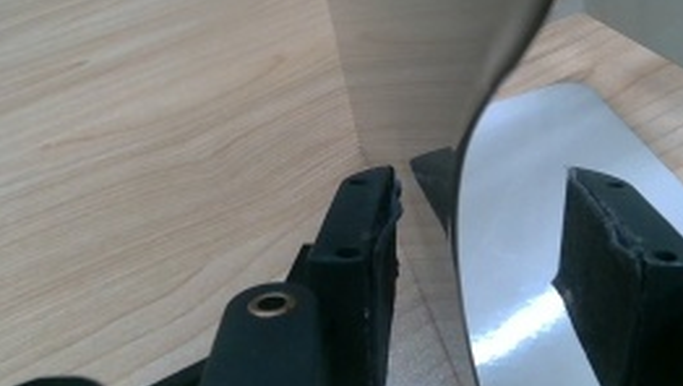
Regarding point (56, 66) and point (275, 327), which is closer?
point (275, 327)

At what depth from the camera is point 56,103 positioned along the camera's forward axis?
0.253m

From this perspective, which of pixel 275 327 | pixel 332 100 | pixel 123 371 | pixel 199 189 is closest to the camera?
pixel 275 327

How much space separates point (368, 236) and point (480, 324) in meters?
0.072

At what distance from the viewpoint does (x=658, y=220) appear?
77mm

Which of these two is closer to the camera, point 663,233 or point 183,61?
point 663,233

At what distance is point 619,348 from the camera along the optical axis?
0.243 feet

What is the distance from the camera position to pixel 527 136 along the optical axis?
0.186m

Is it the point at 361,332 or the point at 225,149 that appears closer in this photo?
the point at 361,332

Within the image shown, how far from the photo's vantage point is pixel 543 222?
0.523 feet

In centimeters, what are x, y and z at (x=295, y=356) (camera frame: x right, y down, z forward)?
(-0.5, 1.8, 6.3)

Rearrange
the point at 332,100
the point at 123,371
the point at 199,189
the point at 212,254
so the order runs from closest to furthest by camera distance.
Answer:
1. the point at 123,371
2. the point at 212,254
3. the point at 199,189
4. the point at 332,100

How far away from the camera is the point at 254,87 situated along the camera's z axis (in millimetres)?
237

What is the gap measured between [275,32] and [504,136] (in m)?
0.129

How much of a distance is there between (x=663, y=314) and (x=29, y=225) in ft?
0.634

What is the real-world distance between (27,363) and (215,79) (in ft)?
0.422

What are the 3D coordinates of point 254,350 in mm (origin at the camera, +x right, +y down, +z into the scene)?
(-9, 17, 65)

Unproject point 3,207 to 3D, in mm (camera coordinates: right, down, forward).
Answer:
(-112, 5, 209)

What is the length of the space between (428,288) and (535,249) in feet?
0.109

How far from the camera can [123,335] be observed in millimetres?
161

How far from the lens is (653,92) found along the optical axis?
0.190m

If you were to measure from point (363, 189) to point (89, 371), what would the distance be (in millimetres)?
98

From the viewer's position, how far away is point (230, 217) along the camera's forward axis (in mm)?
185
